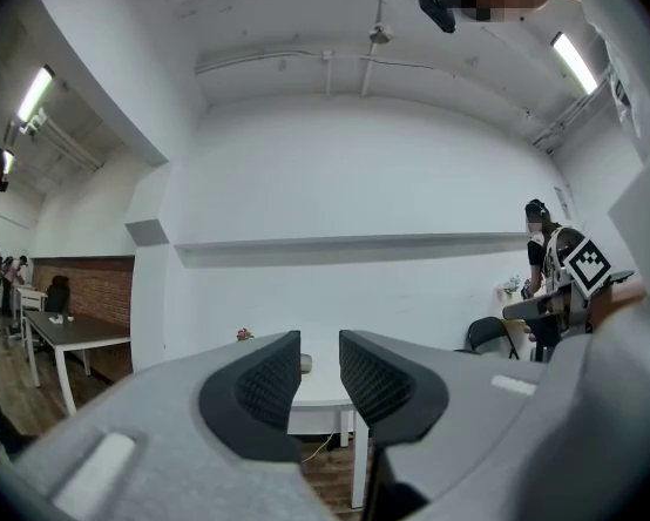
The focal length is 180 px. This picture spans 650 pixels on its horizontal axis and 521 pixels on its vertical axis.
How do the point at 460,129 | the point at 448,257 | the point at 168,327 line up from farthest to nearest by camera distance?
1. the point at 460,129
2. the point at 448,257
3. the point at 168,327

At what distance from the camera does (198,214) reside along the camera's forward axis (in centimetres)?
115.3

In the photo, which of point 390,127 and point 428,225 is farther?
point 390,127

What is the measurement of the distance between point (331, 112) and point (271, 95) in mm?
747

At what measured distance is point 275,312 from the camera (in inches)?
47.51

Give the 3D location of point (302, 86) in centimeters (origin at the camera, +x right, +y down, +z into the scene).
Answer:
(-23.3, -183.6, 136.2)

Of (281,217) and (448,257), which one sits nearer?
(281,217)

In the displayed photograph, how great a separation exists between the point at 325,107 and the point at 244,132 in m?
0.846

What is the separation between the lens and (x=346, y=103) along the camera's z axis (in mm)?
1440

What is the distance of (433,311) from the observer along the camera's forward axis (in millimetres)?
1241

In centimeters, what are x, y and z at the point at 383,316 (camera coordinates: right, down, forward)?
(41.7, 40.5, 122.7)

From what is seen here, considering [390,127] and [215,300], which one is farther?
[390,127]

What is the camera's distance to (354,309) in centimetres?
123.0

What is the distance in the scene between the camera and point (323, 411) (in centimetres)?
62.1

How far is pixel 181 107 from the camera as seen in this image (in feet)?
3.263

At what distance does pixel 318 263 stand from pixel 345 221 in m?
0.361

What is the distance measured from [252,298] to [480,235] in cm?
197.8

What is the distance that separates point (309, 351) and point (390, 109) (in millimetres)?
2393

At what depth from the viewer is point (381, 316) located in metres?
1.226

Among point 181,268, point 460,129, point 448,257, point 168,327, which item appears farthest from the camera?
point 460,129

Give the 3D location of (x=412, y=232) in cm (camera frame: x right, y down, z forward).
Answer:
(62.5, -19.0, 118.1)

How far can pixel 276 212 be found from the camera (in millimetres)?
1171

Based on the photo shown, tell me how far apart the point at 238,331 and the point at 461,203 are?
1.997 m
